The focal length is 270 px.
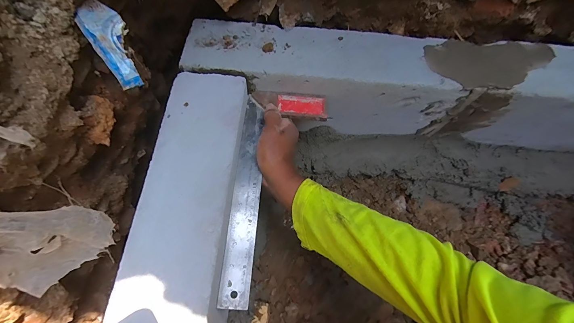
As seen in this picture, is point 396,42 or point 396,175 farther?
point 396,175

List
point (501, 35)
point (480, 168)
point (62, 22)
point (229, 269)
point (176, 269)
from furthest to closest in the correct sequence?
point (480, 168) > point (501, 35) > point (229, 269) > point (176, 269) > point (62, 22)

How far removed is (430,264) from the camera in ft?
0.88

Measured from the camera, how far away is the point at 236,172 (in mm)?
369

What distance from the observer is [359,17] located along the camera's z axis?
0.44m

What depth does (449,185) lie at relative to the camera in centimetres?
56.6

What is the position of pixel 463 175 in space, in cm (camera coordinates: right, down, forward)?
(37.1, 3.0, 55.9)

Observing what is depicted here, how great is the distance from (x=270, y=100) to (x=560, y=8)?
18.48 inches

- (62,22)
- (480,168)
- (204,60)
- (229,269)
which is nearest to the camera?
(62,22)

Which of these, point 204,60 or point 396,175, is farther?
point 396,175

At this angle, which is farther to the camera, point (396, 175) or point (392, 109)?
point (396, 175)

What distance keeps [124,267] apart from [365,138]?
1.474 ft

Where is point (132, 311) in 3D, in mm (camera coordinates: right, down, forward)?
(-151, 146, 258)

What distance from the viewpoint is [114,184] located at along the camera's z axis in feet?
1.12

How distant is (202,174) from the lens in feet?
1.05

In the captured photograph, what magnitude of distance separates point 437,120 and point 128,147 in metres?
0.50

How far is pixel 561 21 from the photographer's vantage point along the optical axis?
43.4cm

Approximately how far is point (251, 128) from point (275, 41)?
139 mm

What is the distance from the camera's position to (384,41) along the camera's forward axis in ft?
1.36

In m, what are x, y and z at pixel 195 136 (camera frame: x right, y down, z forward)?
(-0.116, -0.032, 0.337)

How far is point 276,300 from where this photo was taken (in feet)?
1.60

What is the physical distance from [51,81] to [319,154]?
16.43 inches

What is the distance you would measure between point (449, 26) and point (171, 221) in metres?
0.50
